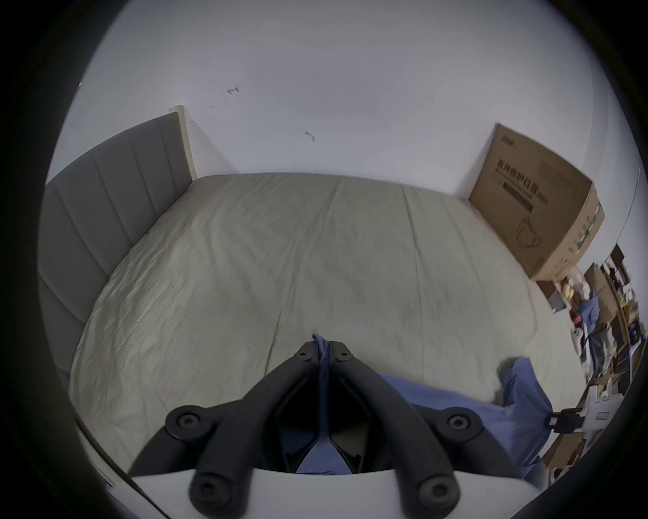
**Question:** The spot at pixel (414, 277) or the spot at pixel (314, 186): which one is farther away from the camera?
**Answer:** The spot at pixel (314, 186).

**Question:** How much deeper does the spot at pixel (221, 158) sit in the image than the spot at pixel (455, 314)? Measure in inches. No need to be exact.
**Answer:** About 15 inches.

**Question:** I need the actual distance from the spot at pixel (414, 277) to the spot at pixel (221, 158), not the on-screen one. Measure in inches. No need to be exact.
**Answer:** About 36 inches.

